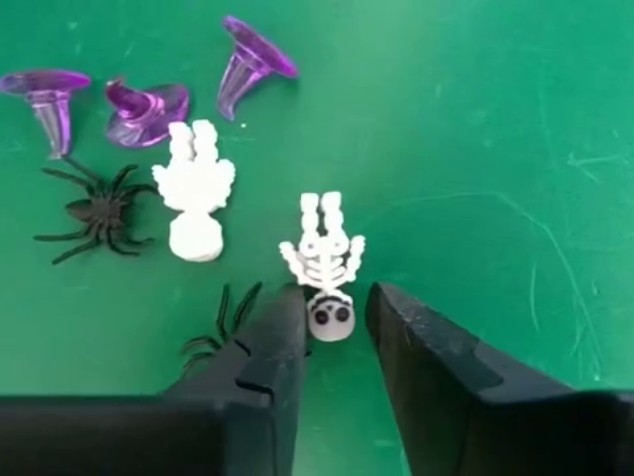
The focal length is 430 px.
[request] Which side of the small white skeleton near (x=318, y=266), left or right from the camera's view, is farther from the black spider near (x=98, y=210) for a hand to reach in?
[reply] Right.
[request] Once the image is turned upside down by a half-turn rotation, is the black spider near (x=98, y=210) on the left or right of the small white skeleton near (x=318, y=266)?
[reply] Right.
